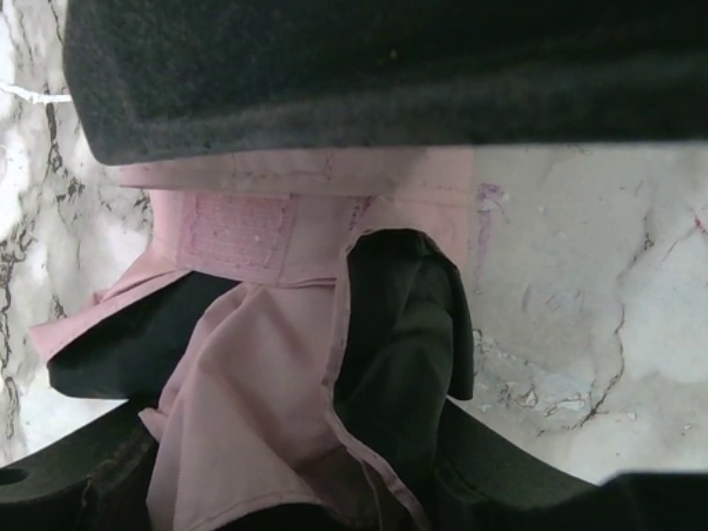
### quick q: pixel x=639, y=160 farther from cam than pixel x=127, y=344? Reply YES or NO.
YES

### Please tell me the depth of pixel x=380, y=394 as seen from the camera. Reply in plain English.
The picture puts pixel x=380, y=394 at a depth of 82 mm.

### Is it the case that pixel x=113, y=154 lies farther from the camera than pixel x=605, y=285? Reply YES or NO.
NO

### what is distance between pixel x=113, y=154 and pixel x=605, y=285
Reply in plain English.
The Euclidean distance from pixel x=113, y=154 to pixel x=605, y=285 measures 115 mm.

